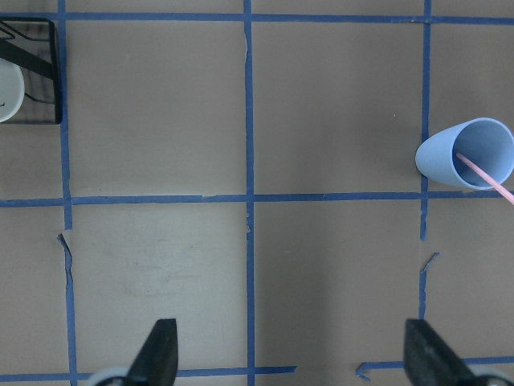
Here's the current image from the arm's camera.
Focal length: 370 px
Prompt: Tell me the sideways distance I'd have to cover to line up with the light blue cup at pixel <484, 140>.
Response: For the light blue cup at pixel <484, 140>: 10 in right.

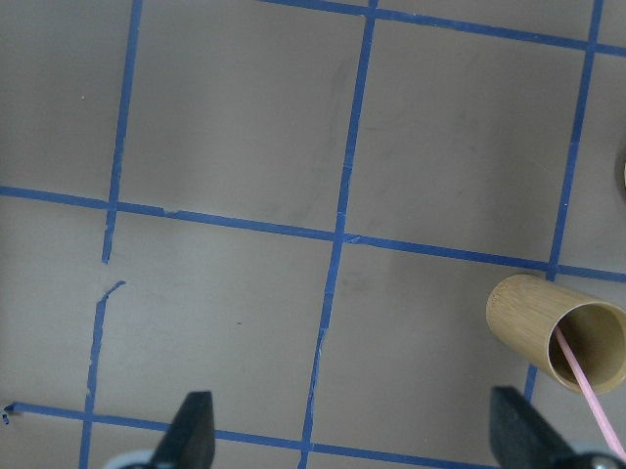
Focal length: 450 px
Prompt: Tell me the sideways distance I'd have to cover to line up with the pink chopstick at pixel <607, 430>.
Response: For the pink chopstick at pixel <607, 430>: 8 in right.

